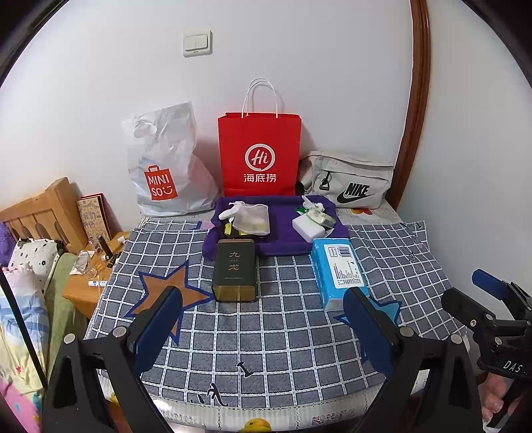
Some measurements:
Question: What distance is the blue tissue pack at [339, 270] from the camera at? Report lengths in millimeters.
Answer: 381

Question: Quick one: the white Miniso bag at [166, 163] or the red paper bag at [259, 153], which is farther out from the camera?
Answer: red paper bag

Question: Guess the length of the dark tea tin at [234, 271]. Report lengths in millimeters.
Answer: 132

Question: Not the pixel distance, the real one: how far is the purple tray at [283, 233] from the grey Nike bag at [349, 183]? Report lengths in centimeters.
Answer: 27.9

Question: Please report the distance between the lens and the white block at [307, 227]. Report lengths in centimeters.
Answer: 51.4

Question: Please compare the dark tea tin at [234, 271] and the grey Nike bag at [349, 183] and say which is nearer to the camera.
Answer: dark tea tin

